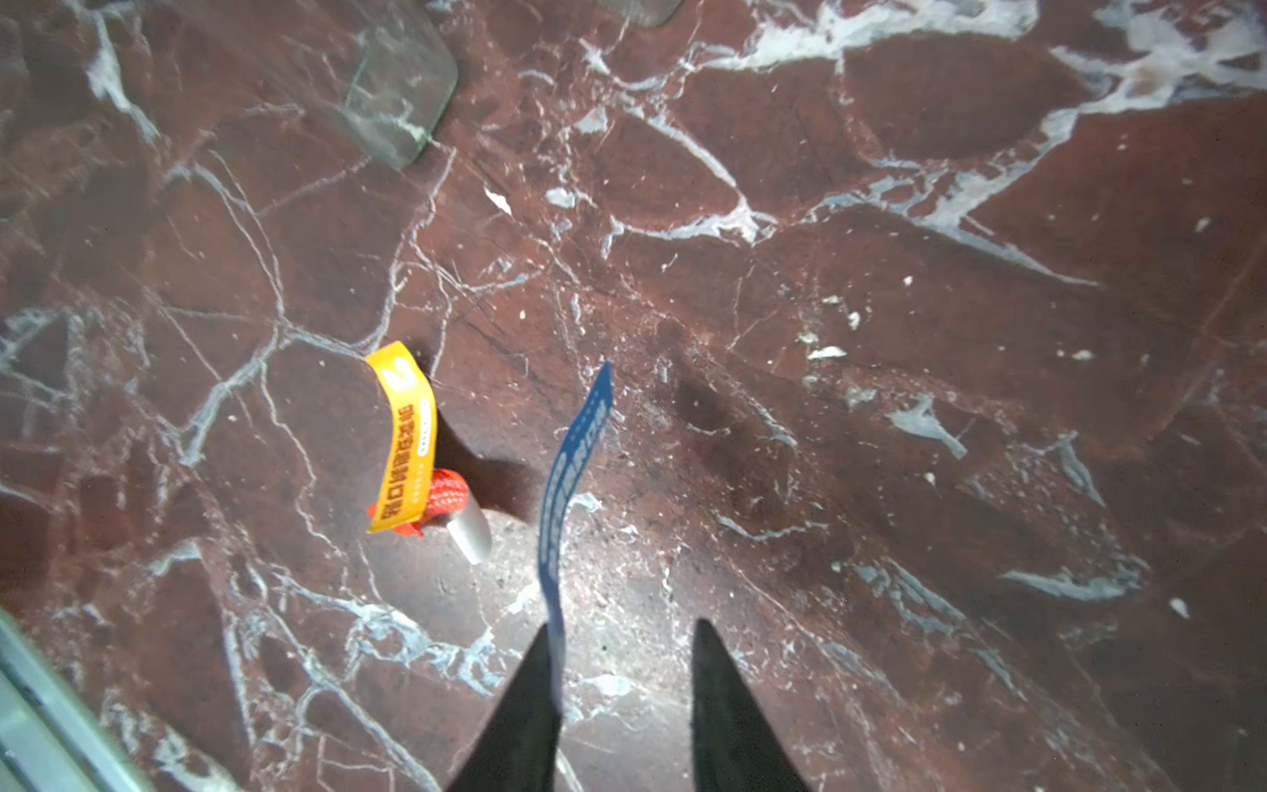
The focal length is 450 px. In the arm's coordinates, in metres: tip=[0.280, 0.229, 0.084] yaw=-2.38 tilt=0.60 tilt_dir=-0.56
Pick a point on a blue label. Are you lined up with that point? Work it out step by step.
Blue label: pixel (587, 424)
Going straight down, the gripper lands at: (658, 559)
Gap right in the image ≈ -0.027 m
Gap up in the image ≈ 0.047 m
Image right, in the arm's axes = (cos(yaw), sin(yaw)) = (cos(-2.38), sin(-2.38)) = (-0.724, -0.690)
Image up, in the arm's axes = (-sin(yaw), cos(yaw)) = (0.690, -0.724)
Move = gap right * image right + gap up * image up = -0.027 * (-0.724, -0.690) + 0.047 * (0.690, -0.724) = (0.052, -0.015) m
New position = tip + move = (0.280, 0.229) + (0.052, -0.015) = (0.332, 0.214) m
Length of the move = sqrt(0.052^2 + (-0.015)^2) = 0.054 m
Lined up (within 0.02 m)? 0.054 >= 0.02, so no
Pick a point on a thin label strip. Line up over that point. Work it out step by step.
Thin label strip: pixel (406, 480)
Going straight down, the gripper lands at: (658, 559)
Gap right in the image ≈ -0.095 m
Gap up in the image ≈ 0.027 m
Image right, in the arm's axes = (cos(yaw), sin(yaw)) = (cos(-2.38), sin(-2.38)) = (-0.724, -0.690)
Image up, in the arm's axes = (-sin(yaw), cos(yaw)) = (0.690, -0.724)
Move = gap right * image right + gap up * image up = -0.095 * (-0.724, -0.690) + 0.027 * (0.690, -0.724) = (0.087, 0.046) m
New position = tip + move = (0.280, 0.229) + (0.087, 0.046) = (0.367, 0.275) m
Length of the move = sqrt(0.087^2 + 0.046^2) = 0.098 m
Lined up already (within 0.02 m)? 0.098 >= 0.02, so no
